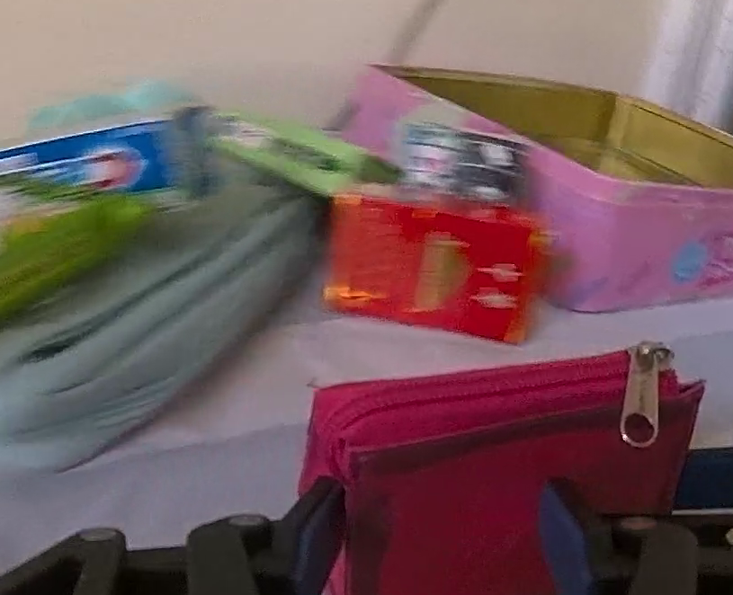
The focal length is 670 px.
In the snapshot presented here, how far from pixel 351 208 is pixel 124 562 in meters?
0.20

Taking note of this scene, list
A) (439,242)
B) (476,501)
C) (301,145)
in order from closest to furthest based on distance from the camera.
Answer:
(476,501) < (439,242) < (301,145)

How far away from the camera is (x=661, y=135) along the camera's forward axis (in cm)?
59.8

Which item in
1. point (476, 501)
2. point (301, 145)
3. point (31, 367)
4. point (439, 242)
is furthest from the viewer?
point (301, 145)

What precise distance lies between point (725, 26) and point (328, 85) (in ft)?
1.59

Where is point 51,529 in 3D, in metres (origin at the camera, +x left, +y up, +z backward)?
(0.091, -0.063, -0.167)

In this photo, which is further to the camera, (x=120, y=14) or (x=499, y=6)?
(x=499, y=6)

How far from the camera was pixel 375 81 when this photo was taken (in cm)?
49.7

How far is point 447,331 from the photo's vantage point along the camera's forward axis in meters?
0.29

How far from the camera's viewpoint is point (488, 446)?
122 mm

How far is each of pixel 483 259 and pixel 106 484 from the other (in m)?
0.17

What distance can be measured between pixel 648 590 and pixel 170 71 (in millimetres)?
507

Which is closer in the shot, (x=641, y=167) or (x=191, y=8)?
(x=191, y=8)

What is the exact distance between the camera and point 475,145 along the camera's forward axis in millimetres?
296

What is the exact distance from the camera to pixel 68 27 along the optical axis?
0.43 m

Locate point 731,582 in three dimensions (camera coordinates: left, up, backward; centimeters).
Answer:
(-5.0, -3.9, -7.7)

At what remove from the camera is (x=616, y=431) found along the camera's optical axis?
0.13 metres

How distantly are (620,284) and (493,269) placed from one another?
9.4 centimetres

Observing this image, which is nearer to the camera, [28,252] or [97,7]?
[28,252]

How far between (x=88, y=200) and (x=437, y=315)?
148 millimetres

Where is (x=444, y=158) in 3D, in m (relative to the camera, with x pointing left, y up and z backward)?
(-0.035, 0.063, -0.298)

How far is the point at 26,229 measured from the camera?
0.20 metres

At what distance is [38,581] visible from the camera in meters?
0.08
